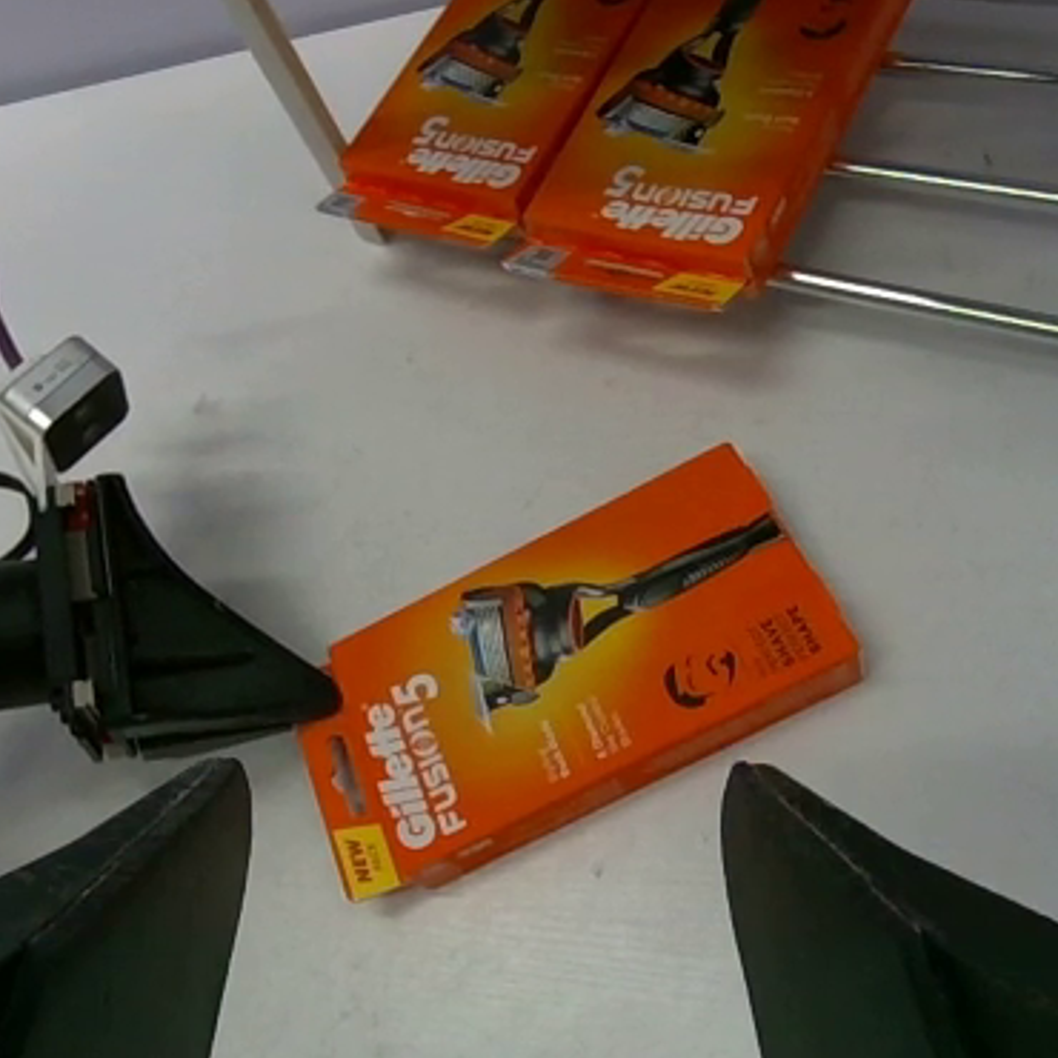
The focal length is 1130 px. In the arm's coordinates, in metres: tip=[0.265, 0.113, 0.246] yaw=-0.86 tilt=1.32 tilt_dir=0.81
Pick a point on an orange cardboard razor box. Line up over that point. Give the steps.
Orange cardboard razor box: at (659, 627)
Spot straight below the gripper: (746, 990)
Offset right in the picture: about -0.016 m
Offset up in the picture: about 0.121 m
Picture right, in the arm's axes = (cos(yaw), sin(yaw)) = (cos(-0.86), sin(-0.86)) = (0.652, -0.758)
Picture up, in the arm's axes = (-sin(yaw), cos(yaw)) = (0.758, 0.652)
Move = offset right * picture right + offset up * picture up = -0.016 * (0.652, -0.758) + 0.121 * (0.758, 0.652) = (0.081, 0.091) m
New position = tip + move = (0.265, 0.113) + (0.081, 0.091) = (0.346, 0.204) m
Distance to move = sqrt(0.081^2 + 0.091^2) = 0.122 m
Already lined up (within 0.02 m)? 0.122 >= 0.02, so no
